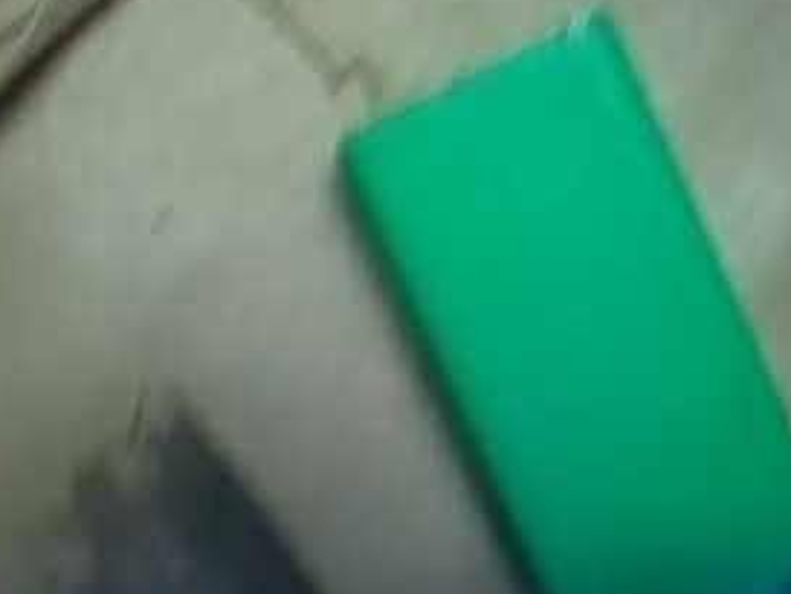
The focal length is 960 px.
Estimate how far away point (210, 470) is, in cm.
9.8
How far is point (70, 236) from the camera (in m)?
0.104
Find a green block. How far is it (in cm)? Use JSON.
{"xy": [528, 210], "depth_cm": 9.2}
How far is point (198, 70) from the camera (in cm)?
10.3
